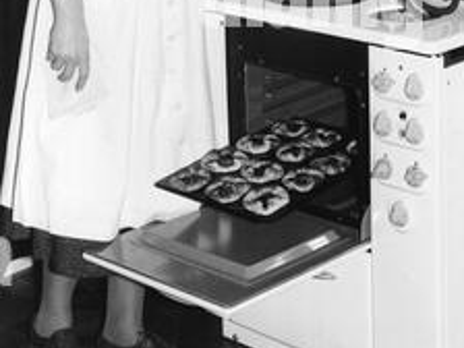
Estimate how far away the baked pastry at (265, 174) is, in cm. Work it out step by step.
Edges: (240, 174), (284, 172)
Physical size ≈ 7.3 cm
Apparent size = sqrt((284 - 240)^2 + (174 - 172)^2) = 44 px
Focal length ≈ 1210 px
Distance from the camera = focal length * physical size / apparent size = 1210 * 7.3 / 44 = 200.8 cm
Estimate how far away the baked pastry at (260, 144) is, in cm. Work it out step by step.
Edges: (235, 143), (279, 143)
Physical size ≈ 7.7 cm
Apparent size = 279 - 235 = 44 px
Distance from the camera = focal length * physical size / apparent size = 1210 * 7.7 / 44 = 211.8 cm
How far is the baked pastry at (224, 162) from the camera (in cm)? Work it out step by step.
Edges: (204, 167), (246, 155)
Physical size ≈ 7.5 cm
Apparent size = sqrt((246 - 204)^2 + (167 - 155)^2) = 44 px
Distance from the camera = focal length * physical size / apparent size = 1210 * 7.5 / 44 = 206.2 cm
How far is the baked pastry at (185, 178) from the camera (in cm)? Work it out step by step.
Edges: (170, 191), (208, 170)
Physical size ≈ 7.2 cm
Apparent size = sqrt((208 - 170)^2 + (191 - 170)^2) = 43 px
Distance from the camera = focal length * physical size / apparent size = 1210 * 7.2 / 43 = 202.6 cm
